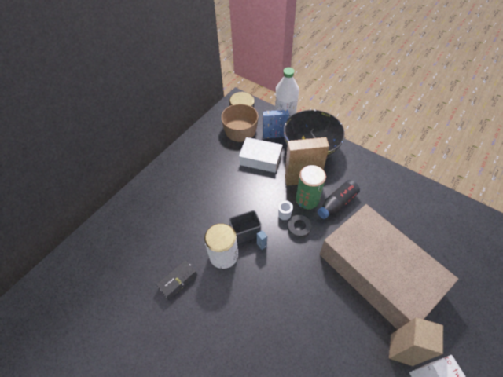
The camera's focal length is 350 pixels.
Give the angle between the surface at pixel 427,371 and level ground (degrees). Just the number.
90
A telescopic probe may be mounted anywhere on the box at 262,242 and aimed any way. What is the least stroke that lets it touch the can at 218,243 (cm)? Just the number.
5.5
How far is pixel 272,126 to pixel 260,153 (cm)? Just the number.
10.9
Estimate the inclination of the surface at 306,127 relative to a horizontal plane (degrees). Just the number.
54
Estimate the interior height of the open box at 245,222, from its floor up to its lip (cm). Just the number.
5.0
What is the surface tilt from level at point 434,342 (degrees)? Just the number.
0
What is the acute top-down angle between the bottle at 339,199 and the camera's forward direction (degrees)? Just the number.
49
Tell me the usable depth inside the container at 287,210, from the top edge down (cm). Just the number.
3.9
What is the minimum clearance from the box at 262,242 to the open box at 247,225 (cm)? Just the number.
1.4
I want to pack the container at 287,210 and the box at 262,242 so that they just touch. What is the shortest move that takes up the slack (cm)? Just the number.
8.2
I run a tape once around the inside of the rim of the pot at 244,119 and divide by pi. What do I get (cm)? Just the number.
11.3
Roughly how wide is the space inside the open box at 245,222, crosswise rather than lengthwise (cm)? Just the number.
4.8
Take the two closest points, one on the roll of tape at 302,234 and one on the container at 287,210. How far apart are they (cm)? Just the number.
0.8
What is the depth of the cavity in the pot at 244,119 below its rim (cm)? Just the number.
5.6
